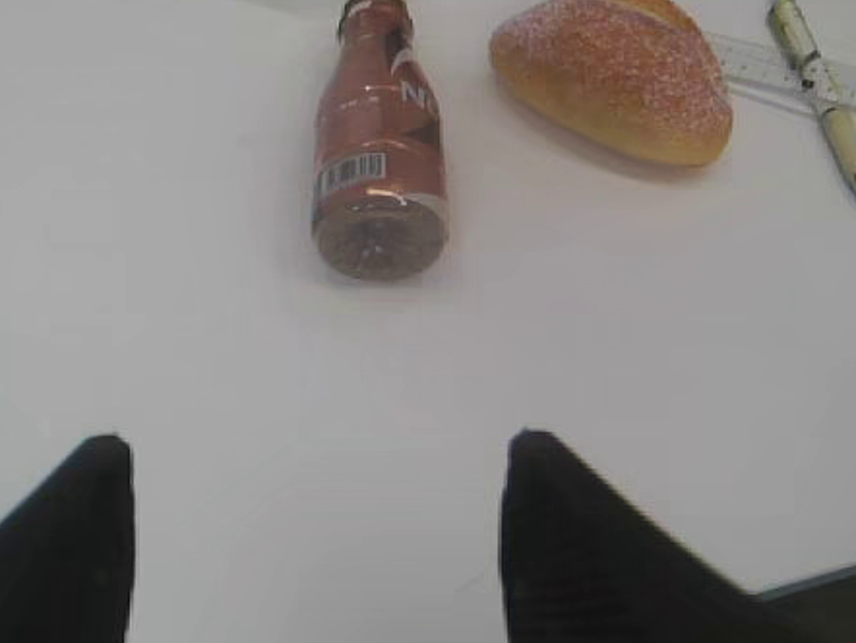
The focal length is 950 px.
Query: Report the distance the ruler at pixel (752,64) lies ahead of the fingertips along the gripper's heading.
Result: 14.9 inches
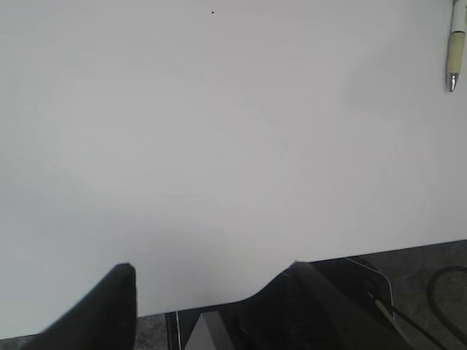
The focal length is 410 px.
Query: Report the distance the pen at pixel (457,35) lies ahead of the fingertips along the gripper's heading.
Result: 11.4 inches
